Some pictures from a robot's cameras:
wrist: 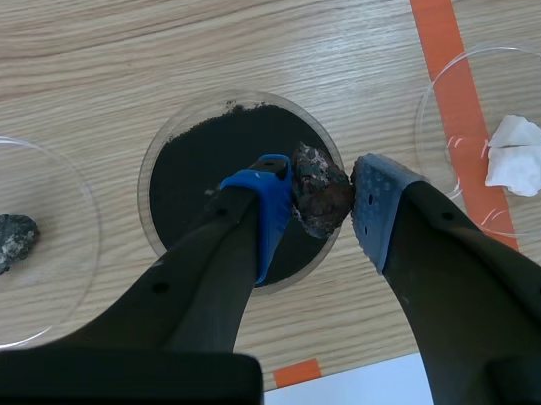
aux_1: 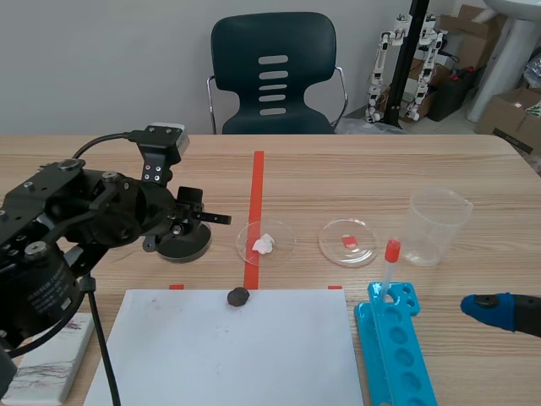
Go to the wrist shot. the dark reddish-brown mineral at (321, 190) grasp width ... 0.9 inches
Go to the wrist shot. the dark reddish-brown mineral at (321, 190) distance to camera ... 5.5 inches
